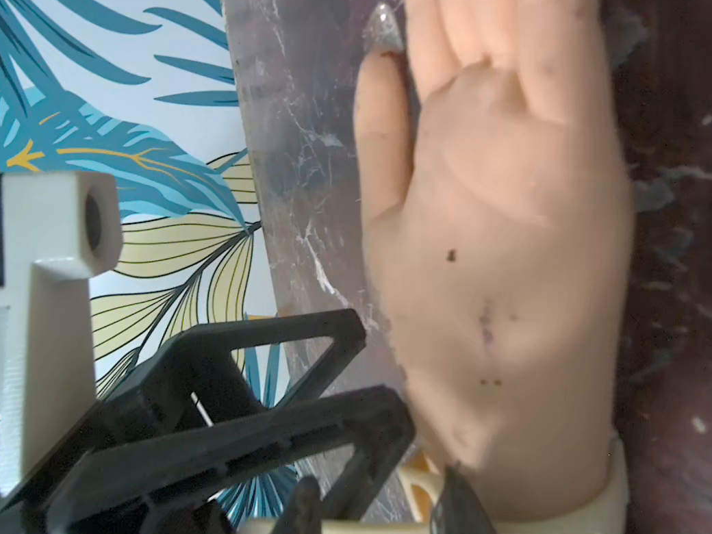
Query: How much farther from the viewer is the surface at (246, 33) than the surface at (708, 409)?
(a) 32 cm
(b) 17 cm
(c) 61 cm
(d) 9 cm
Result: a
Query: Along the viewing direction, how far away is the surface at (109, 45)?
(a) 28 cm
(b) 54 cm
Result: b
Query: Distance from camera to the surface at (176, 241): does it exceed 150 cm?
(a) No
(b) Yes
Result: a
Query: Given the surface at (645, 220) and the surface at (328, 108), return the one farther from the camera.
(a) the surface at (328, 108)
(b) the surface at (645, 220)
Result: a
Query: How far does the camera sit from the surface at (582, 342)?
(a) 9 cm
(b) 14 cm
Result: a
